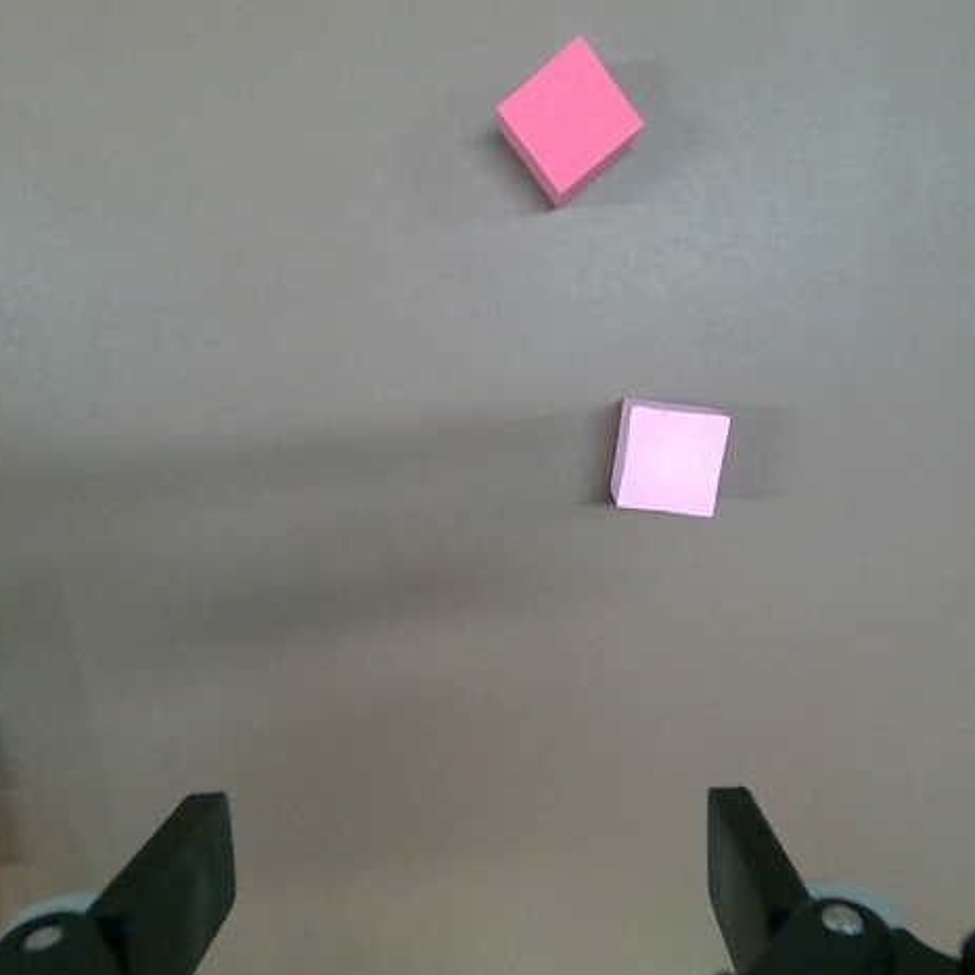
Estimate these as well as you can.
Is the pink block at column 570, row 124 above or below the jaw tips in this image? Above.
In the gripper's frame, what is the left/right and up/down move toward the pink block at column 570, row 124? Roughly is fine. 4 centimeters to the right, then 24 centimeters up.
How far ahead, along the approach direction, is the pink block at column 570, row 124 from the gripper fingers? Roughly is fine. 31 centimeters.
